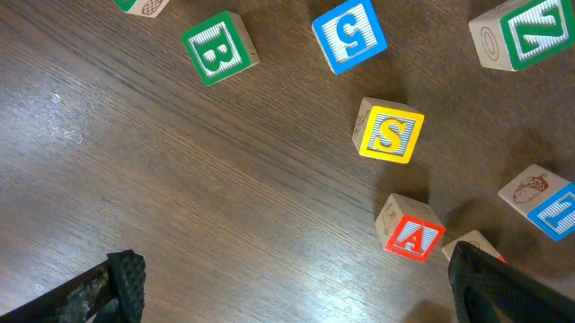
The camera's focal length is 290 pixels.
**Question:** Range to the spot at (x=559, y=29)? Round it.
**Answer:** Estimated at 14 cm.

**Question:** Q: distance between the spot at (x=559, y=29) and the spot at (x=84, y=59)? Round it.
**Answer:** ~27 cm

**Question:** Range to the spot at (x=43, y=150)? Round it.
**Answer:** I'd estimate 22 cm.

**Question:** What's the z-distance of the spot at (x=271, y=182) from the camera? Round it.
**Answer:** I'd estimate 22 cm.

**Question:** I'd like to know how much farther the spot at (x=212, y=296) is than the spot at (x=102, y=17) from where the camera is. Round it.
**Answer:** 8 cm more distance.

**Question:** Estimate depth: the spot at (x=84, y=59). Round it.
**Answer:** I'd estimate 19 cm.

